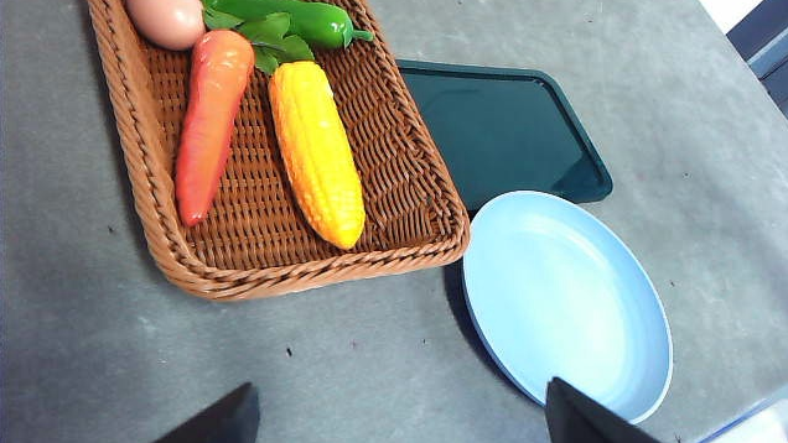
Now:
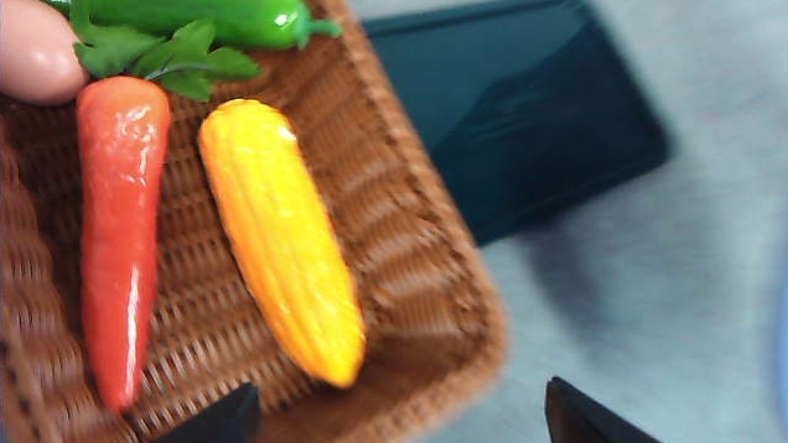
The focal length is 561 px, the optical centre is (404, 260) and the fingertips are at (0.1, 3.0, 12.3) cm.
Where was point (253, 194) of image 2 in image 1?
[304, 111]
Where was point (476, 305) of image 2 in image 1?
[450, 214]
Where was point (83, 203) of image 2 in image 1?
[189, 100]
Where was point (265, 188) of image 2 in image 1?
[312, 107]
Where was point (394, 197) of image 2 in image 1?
[398, 144]
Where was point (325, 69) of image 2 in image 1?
[360, 64]
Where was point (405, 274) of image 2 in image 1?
[401, 198]
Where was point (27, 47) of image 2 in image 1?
[173, 5]
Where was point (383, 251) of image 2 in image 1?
[386, 183]
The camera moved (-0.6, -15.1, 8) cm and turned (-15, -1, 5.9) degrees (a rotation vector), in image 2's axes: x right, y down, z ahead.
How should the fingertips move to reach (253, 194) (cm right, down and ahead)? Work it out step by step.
In image 1: (304, 111)
Lens distortion: small
Without the rotation = (304, 111) rotated by (15, 1, -5.9) degrees = (279, -49)
Shift in y = -49 − 194 = -243 px
Pixels from centre = -49 − 260 = -309 px
Depth = (focal length × move down − pixels from centre × move ahead) / shift = (561 × (-15.1) − (-309) × 8) / (-243) = (-8471.1 − (-2472)) / (-243) = -5999.1 / (-243) = 24.7 cm
Right of the camera = (x − centre x) × depth / focal length = (253 − 404) × 24.7 / 561 = -6.6 cm
Down from the camera = (y − centre y) × depth / focal length = (194 − 260) × 24.7 / 561 = -2.9 cm
Offset = (right, down, depth) − fingertips = (-6.6, -2.9, 24.7) − (0.1, 3.0, 12.3) = (-6.7, -5.9, 12.4) cm
Would closing now pinch that exact spot? no
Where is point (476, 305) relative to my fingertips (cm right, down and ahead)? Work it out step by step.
In image 1: (450, 214)
Lens distortion: small
Without the rotation = (450, 214) rotated by (15, 1, -5.9) degrees = (450, 54)
Shift in y = 54 − 305 = -251 px
Pixels from centre = 54 − 260 = -206 px
Depth = (focal length × move down − pixels from centre × move ahead) / shift = (561 × (-15.1) − (-206) × 8) / (-251) = (-8471.1 − (-1648)) / (-251) = -6823.1 / (-251) = 27.2 cm
Right of the camera = (x − centre x) × depth / focal length = (476 − 404) × 27.2 / 561 = 3.5 cm
Down from the camera = (y − centre y) × depth / focal length = (305 − 260) × 27.2 / 561 = 2.2 cm
Offset = (right, down, depth) − fingertips = (3.5, 2.2, 27.2) − (0.1, 3.0, 12.3) = (3.4, -0.8, 14.9) cm
Would closing now pinch that exact spot? no
